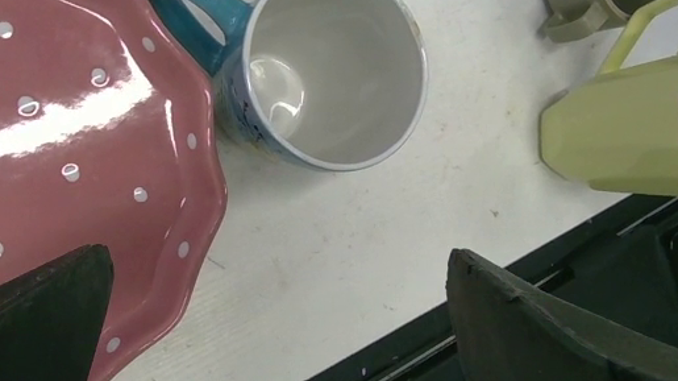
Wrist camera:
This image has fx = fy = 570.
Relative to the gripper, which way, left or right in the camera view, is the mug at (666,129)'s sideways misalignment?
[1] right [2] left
1
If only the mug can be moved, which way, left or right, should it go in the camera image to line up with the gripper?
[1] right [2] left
2
